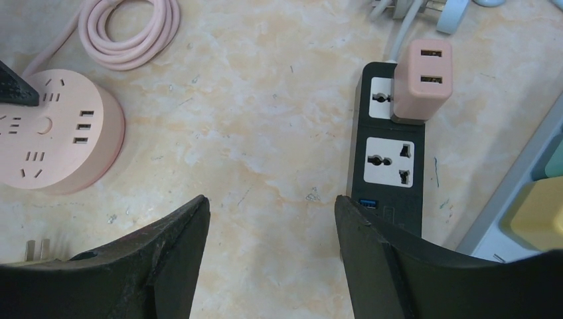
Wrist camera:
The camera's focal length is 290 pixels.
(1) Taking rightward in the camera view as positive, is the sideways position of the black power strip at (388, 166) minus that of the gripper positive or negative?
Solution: positive
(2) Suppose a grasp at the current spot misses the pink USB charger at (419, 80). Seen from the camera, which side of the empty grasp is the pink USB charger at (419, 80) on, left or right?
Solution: right
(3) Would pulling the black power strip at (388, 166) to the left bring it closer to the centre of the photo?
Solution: yes
